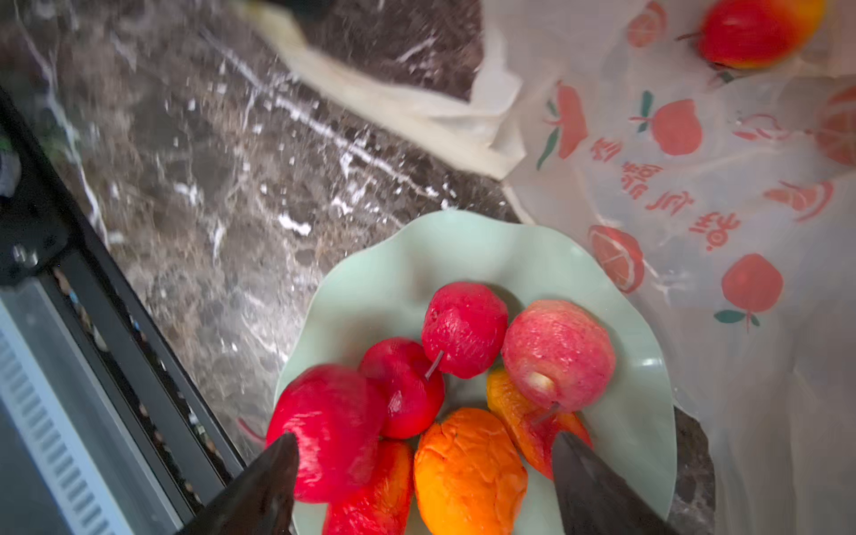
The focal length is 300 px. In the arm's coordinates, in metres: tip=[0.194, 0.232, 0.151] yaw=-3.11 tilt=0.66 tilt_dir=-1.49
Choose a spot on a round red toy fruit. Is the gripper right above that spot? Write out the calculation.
Round red toy fruit: at (557, 348)
Going straight down, the gripper lands at: (430, 394)
Gap right in the picture ≈ 0.066 m
Gap up in the picture ≈ 0.027 m
Picture right, in the arm's axes = (cos(yaw), sin(yaw)) = (cos(-3.11), sin(-3.11)) = (-1.000, -0.032)
Picture up, in the arm's axes = (-sin(yaw), cos(yaw)) = (0.032, -1.000)
Move = gap right * picture right + gap up * picture up = 0.066 * (-1.000, -0.032) + 0.027 * (0.032, -1.000) = (-0.065, -0.029) m
New position = tip + move = (0.194, 0.232) + (-0.065, -0.029) = (0.129, 0.203) m
Distance to move = sqrt((-0.065)^2 + (-0.029)^2) = 0.071 m
Lined up (within 0.02 m)? 0.071 >= 0.02, so no
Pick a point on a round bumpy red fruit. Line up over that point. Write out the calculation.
Round bumpy red fruit: at (393, 364)
Going straight down, the gripper lands at: (430, 394)
Gap right in the picture ≈ -0.024 m
Gap up in the picture ≈ 0.016 m
Picture right, in the arm's axes = (cos(yaw), sin(yaw)) = (cos(-3.11), sin(-3.11)) = (-1.000, -0.032)
Picture up, in the arm's axes = (-sin(yaw), cos(yaw)) = (0.032, -1.000)
Move = gap right * picture right + gap up * picture up = -0.024 * (-1.000, -0.032) + 0.016 * (0.032, -1.000) = (0.025, -0.015) m
New position = tip + move = (0.194, 0.232) + (0.025, -0.015) = (0.219, 0.217) m
Distance to move = sqrt(0.025^2 + (-0.015)^2) = 0.029 m
Lined up before the move (within 0.02 m)? 0.029 >= 0.02, so no
